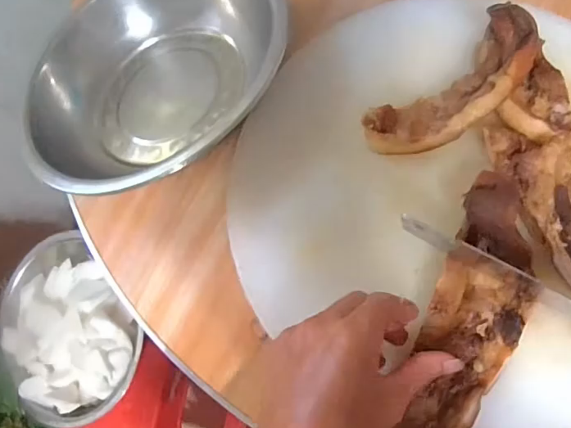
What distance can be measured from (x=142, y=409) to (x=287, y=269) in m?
0.403

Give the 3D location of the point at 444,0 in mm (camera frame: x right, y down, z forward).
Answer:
(152, -229, 476)

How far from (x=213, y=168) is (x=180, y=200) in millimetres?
43

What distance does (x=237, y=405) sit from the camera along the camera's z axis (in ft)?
1.292

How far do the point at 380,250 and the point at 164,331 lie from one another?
0.200m

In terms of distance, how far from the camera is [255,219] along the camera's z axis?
16.66 inches

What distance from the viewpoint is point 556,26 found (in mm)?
445

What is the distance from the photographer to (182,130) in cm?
50.7

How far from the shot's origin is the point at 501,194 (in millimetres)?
337

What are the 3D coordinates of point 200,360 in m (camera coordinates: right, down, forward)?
(-0.076, 0.122, 0.418)

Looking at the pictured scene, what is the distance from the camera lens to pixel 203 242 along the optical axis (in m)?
0.454

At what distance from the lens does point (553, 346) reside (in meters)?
0.331

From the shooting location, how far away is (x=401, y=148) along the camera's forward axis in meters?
0.390

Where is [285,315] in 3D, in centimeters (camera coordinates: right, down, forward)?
(-0.1, 7.8, 38.4)

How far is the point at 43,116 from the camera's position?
1.495 ft
